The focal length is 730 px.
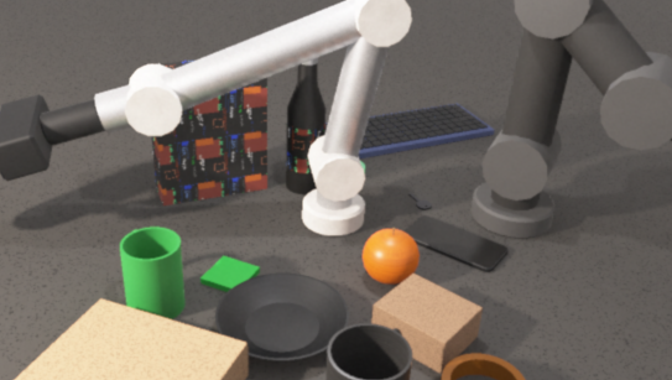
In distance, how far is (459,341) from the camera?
856 millimetres

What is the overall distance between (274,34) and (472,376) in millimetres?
491

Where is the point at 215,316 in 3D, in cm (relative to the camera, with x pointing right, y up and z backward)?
(-14.3, -15.0, -87.8)

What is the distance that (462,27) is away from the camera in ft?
6.464

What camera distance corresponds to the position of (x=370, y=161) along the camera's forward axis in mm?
1285

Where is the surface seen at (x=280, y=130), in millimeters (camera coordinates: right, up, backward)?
(-104, 111, -1374)

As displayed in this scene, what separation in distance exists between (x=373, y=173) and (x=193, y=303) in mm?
432

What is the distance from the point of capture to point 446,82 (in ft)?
5.328

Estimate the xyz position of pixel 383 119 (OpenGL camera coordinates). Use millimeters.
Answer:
(90, 135, -1400)

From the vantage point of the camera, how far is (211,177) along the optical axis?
113.6cm

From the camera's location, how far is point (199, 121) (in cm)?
108.3

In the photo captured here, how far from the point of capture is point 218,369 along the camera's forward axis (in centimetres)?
76.9

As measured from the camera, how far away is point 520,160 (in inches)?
40.93

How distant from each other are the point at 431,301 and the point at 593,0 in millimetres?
433

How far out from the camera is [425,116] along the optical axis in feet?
4.665
